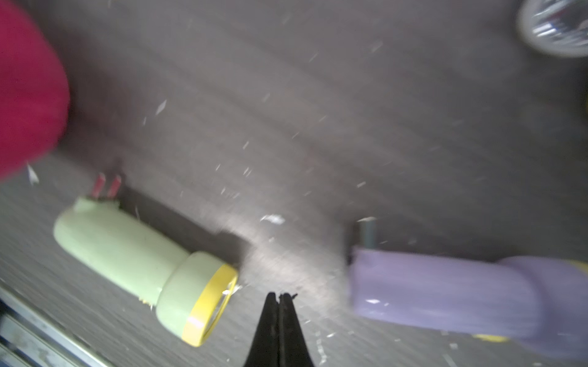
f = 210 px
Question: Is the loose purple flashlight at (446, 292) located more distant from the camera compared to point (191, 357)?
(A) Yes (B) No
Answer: B

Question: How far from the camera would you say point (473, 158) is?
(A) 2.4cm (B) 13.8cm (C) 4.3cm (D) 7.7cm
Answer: B

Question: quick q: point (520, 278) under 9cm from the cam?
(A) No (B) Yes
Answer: A

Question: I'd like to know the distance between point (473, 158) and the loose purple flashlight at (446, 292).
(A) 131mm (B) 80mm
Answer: B

